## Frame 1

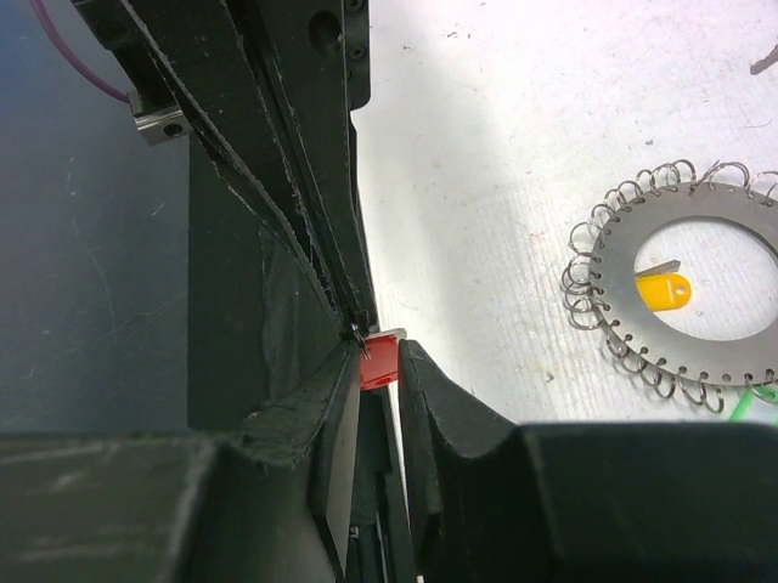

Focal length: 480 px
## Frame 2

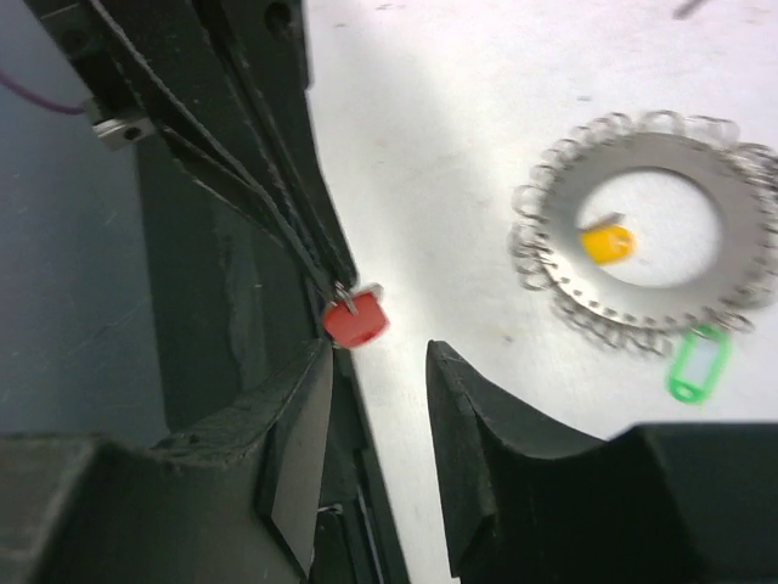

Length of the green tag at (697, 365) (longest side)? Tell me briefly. About 0.049 m.
